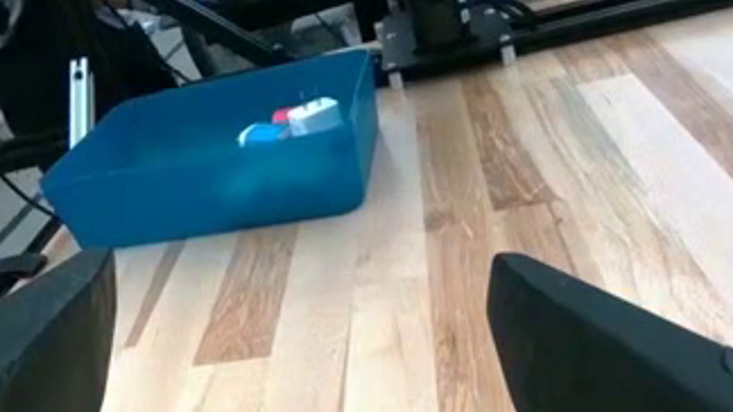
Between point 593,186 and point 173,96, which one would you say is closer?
point 593,186

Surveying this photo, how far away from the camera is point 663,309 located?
37.7 centimetres

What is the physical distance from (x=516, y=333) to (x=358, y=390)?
0.275 metres

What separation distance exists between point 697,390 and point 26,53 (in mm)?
898

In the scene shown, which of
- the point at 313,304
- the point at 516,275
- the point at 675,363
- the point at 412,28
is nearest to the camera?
the point at 675,363

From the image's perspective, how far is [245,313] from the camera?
1.461 feet

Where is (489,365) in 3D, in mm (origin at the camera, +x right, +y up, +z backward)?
(56, -74, -365)

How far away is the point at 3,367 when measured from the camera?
0.065m

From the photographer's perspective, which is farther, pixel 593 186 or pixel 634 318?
pixel 593 186

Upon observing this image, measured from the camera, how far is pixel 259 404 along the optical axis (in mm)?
373

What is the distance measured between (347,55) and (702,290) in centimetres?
36.1

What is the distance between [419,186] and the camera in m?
0.543

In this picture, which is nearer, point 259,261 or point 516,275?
point 516,275

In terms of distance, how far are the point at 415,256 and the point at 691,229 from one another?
14.8 cm

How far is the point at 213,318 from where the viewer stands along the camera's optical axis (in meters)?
0.450

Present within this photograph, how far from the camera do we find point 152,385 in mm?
400

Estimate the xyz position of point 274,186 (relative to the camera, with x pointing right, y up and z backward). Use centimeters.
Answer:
(-6.6, 1.4, -52.0)

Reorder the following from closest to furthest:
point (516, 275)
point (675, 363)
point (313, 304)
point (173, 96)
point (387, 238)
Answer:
1. point (675, 363)
2. point (516, 275)
3. point (313, 304)
4. point (387, 238)
5. point (173, 96)

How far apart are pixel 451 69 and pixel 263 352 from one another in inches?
16.52

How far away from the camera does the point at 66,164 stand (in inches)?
22.75

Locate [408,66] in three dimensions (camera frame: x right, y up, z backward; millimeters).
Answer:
(39, 137, -731)

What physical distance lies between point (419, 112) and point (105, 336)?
23.13 inches

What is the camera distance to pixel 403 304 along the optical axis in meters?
0.422
